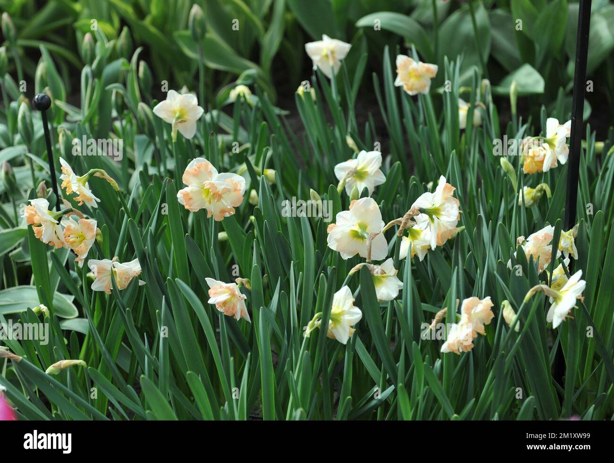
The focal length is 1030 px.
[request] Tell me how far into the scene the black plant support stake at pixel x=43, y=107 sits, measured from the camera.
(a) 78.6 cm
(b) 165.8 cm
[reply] b
